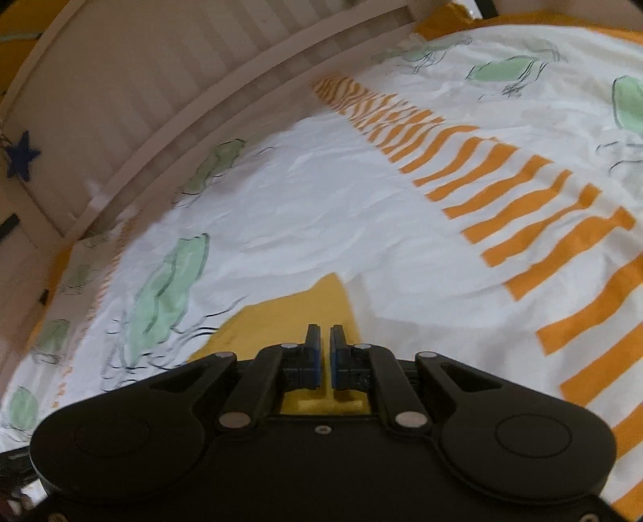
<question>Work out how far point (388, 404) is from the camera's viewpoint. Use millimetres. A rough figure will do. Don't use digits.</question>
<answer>Sixty-two millimetres.</answer>
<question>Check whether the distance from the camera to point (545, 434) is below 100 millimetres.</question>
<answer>Yes.</answer>
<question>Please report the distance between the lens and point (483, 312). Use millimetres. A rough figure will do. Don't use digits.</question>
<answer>One hundred thirty-five millimetres.</answer>
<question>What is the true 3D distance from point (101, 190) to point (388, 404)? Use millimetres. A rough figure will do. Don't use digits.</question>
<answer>One thousand three hundred seventy-four millimetres.</answer>
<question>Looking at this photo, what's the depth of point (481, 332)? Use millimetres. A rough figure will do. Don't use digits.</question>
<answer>One hundred twenty-nine millimetres.</answer>
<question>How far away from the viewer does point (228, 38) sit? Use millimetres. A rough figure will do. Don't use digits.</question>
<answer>Eight hundred millimetres.</answer>
